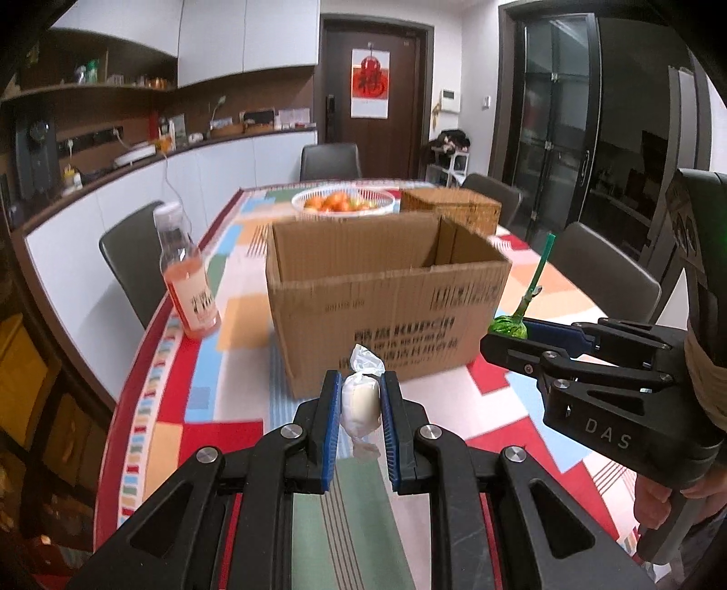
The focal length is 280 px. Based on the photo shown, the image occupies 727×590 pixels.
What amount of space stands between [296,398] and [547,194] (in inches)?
74.18

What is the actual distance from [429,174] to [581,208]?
1448mm

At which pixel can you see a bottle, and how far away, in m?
[186,277], 0.311 m

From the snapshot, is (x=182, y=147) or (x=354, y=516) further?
(x=182, y=147)

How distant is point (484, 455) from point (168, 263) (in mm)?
377

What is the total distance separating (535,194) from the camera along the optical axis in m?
1.503

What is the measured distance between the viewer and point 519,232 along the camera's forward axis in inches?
69.39

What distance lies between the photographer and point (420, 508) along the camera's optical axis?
0.663 feet

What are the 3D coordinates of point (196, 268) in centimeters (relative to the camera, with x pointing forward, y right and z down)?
(32.0, -21.6, -5.2)

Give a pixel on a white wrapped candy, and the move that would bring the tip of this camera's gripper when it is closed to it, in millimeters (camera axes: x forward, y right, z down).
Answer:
[360, 404], offset (-17, 0, 6)

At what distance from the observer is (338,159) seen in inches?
63.41

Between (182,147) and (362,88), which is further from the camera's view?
(362,88)

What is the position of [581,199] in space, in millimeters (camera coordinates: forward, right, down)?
(1109, 1239, -612)

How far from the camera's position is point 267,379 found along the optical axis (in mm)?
318

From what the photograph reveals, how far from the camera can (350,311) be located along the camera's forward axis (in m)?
0.230

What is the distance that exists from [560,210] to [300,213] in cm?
159.8

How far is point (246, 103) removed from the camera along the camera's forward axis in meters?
1.608

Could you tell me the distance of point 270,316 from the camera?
0.412 m

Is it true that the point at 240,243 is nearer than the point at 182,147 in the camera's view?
Yes
